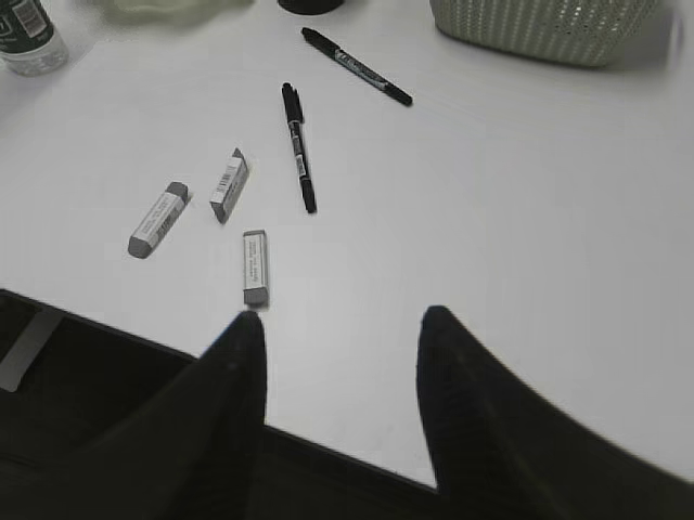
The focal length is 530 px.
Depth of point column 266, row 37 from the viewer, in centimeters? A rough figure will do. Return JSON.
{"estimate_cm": 51}
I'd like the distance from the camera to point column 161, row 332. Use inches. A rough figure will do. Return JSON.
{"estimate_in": 14}
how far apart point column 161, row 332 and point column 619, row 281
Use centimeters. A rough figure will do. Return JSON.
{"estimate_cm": 31}
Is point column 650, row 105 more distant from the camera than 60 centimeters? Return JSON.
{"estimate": false}
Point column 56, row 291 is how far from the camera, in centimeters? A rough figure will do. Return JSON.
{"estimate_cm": 38}
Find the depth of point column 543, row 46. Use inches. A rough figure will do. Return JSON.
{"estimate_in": 18}
